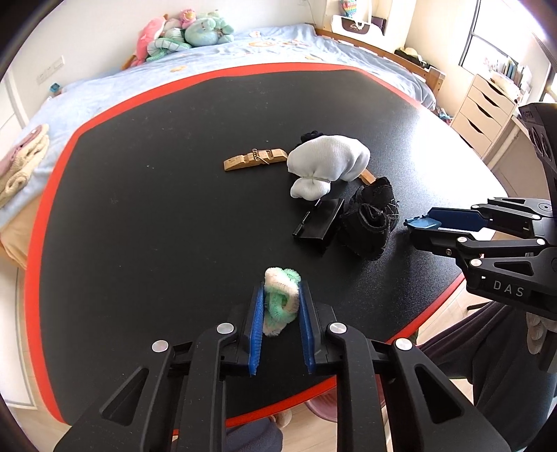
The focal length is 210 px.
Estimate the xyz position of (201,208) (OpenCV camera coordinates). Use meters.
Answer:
(-0.063, -0.022, 0.161)

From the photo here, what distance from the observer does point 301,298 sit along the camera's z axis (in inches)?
3.90

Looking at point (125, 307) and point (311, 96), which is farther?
point (311, 96)

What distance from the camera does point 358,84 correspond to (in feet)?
1.10

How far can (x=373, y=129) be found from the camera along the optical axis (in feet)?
0.79

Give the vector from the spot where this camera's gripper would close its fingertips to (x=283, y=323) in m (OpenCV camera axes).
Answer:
(0.002, 0.015, -0.015)

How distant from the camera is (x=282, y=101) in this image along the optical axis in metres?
0.26

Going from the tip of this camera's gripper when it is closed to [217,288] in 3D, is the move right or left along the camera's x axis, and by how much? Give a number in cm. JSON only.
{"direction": "left", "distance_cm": 4.1}

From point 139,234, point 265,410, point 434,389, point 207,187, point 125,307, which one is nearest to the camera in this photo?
point 434,389

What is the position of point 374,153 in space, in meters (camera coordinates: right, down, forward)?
(0.105, -0.092, 0.212)

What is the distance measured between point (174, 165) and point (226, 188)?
0.07 metres

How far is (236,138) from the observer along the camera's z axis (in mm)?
208

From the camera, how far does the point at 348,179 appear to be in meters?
0.18

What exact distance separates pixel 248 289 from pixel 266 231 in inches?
1.74

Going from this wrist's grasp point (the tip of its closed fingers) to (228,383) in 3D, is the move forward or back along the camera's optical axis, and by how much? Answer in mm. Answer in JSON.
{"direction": "back", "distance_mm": 29}

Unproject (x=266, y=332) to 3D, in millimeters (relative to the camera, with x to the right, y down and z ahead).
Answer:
(-9, 57, 117)

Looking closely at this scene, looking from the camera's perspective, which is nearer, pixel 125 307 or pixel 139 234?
pixel 125 307

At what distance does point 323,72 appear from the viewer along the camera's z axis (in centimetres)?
35.2

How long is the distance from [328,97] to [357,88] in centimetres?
10.7

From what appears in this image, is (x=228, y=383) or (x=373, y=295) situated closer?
(x=228, y=383)

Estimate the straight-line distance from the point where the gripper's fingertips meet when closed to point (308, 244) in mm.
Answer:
40

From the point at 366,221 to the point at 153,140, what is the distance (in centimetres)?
24.7

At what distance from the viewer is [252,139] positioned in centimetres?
20.8

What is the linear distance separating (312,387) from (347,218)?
10.9 centimetres

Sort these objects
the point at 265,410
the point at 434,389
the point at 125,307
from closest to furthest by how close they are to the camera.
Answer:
the point at 434,389, the point at 265,410, the point at 125,307

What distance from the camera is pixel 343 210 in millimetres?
152

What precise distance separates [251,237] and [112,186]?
0.17 metres
